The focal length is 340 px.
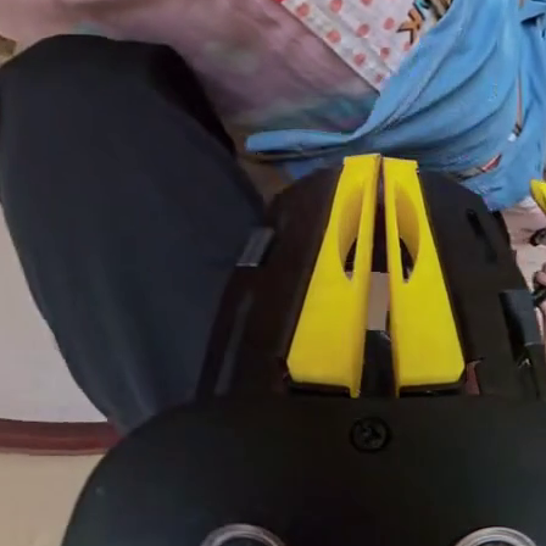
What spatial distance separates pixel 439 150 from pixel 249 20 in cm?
23.9

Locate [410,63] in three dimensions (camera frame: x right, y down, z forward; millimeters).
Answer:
(96, -153, 207)

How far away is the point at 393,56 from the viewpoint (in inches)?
7.93

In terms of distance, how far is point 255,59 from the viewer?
0.723ft

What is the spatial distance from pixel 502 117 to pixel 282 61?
0.906ft

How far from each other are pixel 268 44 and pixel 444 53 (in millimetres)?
141

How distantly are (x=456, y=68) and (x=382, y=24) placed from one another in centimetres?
9.7

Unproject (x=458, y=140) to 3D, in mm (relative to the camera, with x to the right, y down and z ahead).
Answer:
(191, -133, 300)

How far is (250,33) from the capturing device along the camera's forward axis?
0.19 metres

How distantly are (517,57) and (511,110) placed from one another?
7.1 centimetres

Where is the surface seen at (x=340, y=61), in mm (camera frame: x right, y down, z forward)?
(40, -143, 202)

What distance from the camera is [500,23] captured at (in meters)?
0.23

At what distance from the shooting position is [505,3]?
23.8 centimetres

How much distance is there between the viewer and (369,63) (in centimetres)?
20.3

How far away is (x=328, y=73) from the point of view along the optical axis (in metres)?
0.22

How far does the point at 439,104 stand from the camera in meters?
0.24

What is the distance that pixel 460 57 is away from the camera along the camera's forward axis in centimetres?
21.9

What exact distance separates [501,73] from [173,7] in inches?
12.88
